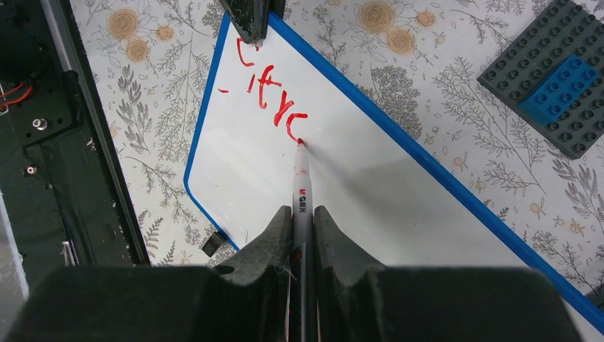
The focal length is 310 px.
Quick check: width of the blue brick?
a) 61 mm
b) 31 mm
c) 234 mm
d) 120 mm
b)

From the camera's point of view, is the whiteboard or the marker at [303, 295] farther away?
a) the marker
b) the whiteboard
b)

Compute the norm of the vector from the marker at [303, 295] to the whiteboard at [399, 204].
a) 57 mm
b) 83 mm
b)

Compute the depth of the blue brick in camera coordinates.
a) 631 mm
b) 2874 mm
c) 1346 mm
d) 296 mm
d)

